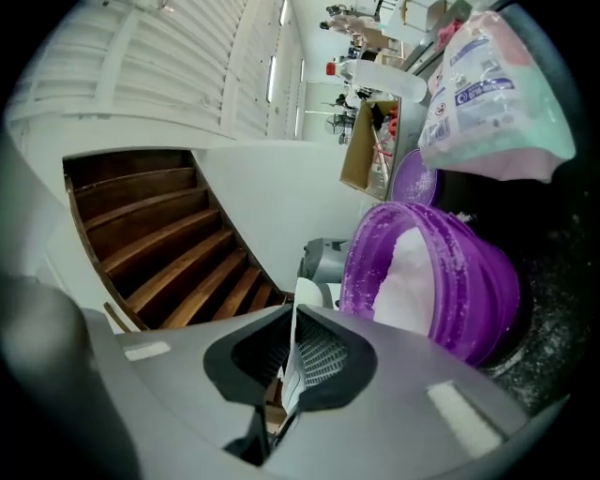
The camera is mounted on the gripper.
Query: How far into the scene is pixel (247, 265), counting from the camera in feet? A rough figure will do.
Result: 5
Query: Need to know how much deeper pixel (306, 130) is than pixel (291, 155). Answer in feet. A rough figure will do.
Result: 10
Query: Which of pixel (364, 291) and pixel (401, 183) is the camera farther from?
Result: pixel (401, 183)
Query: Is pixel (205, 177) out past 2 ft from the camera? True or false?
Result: True.
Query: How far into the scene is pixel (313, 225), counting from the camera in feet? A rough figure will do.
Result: 5
